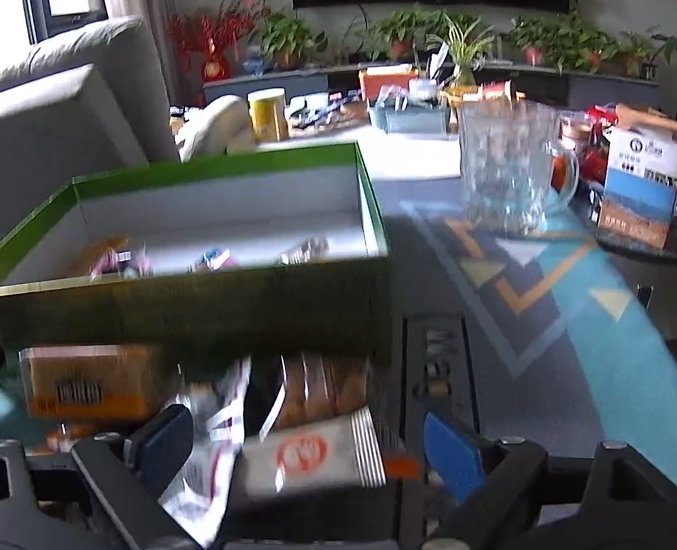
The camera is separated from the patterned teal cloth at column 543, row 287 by 30.4 cm.
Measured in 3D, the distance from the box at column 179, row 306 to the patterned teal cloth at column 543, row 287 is 23.6 cm.
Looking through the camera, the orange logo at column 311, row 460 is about 15.6 cm away.
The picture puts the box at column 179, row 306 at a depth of 22.7 cm.
